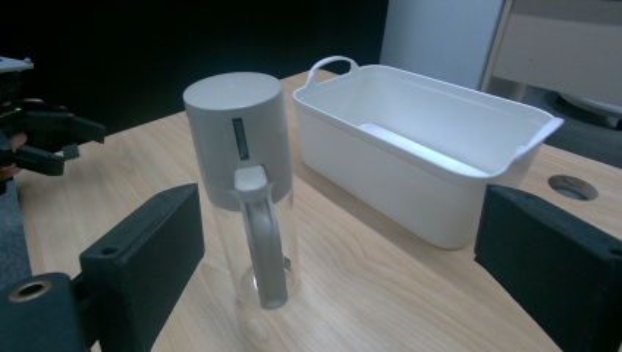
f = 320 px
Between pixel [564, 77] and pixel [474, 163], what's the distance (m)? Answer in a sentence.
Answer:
A string stretched from pixel [564, 77] to pixel [474, 163] would measure 1.20 m.
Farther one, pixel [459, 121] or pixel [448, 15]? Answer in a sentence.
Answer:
Of the two, pixel [459, 121] and pixel [448, 15], the farther is pixel [448, 15].
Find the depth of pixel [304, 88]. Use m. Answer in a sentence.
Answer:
Pixel [304, 88] lies at roughly 0.41 m from the camera.
